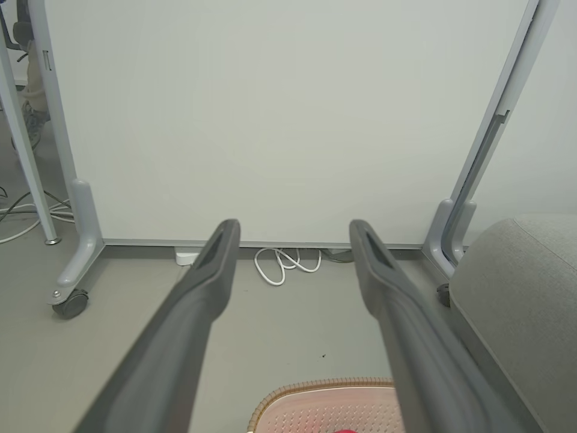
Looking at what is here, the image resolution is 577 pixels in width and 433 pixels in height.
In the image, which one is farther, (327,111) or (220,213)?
(220,213)

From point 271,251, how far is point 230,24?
604 millimetres

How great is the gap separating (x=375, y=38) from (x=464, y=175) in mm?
447

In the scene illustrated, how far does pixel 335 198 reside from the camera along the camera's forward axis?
778 mm

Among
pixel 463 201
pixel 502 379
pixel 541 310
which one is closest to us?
pixel 541 310

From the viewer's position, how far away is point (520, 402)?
451mm

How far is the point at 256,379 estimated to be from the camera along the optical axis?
57.6 centimetres

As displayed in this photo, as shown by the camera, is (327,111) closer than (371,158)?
Yes

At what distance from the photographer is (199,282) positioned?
3.23 inches

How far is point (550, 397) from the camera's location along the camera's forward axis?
0.402m

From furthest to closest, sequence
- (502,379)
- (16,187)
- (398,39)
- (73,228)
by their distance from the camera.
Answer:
(16,187) > (73,228) > (398,39) > (502,379)

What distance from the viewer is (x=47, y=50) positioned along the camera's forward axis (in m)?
0.543

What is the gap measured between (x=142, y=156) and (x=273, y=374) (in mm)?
545

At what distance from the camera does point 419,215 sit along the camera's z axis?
83.9 cm

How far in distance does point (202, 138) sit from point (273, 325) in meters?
0.456

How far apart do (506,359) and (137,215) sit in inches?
33.05

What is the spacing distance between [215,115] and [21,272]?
0.633m

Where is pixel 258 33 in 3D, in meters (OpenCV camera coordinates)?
(-0.060, -0.359, 0.564)

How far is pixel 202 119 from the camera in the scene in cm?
63.9

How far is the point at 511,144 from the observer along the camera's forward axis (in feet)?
2.435

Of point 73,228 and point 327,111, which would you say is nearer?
point 327,111

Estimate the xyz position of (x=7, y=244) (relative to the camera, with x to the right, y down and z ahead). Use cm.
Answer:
(-78.4, 7.8, 82.8)

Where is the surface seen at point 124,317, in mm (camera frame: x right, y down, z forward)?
(-362, 223, 667)
